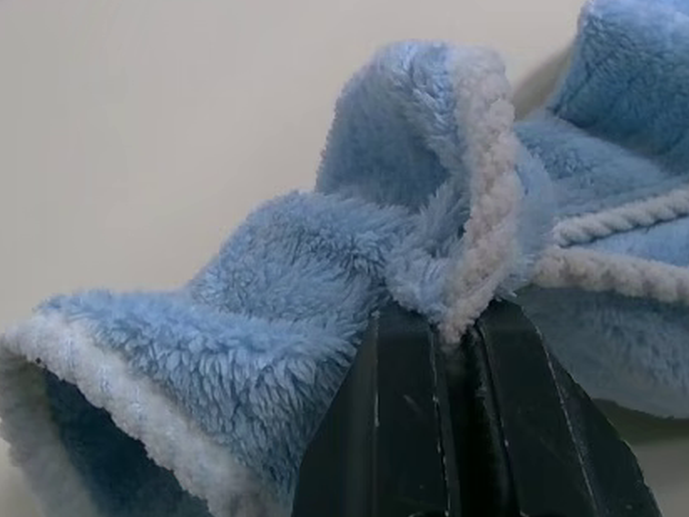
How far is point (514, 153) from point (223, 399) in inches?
1.98

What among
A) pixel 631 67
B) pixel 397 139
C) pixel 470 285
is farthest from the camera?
pixel 631 67

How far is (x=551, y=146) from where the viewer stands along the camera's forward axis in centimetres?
17.3

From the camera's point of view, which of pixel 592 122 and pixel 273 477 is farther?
pixel 592 122

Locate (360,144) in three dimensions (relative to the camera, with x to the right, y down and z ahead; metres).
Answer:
(0.003, -0.020, 0.118)

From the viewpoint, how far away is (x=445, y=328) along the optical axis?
8.0 centimetres

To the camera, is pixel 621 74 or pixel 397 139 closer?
pixel 397 139

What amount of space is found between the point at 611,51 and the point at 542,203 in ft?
0.329

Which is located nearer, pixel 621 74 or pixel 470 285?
pixel 470 285

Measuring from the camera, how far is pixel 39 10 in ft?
1.240

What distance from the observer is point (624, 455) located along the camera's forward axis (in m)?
0.064

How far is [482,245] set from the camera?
0.268 ft

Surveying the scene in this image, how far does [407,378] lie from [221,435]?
3.0 cm

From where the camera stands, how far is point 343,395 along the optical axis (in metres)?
0.071

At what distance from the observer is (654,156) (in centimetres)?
16.8

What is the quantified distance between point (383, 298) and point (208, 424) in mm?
30

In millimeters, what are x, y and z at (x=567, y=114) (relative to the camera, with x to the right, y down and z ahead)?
(63, -41, 181)

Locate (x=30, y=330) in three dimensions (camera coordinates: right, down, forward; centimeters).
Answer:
(-4.3, 1.0, 9.2)

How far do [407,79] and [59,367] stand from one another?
0.064 meters

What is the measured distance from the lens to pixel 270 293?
0.354 ft

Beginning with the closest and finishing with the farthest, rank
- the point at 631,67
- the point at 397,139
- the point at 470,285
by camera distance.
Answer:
1. the point at 470,285
2. the point at 397,139
3. the point at 631,67

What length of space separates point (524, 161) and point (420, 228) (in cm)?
1.8

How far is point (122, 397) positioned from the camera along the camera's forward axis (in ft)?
0.282
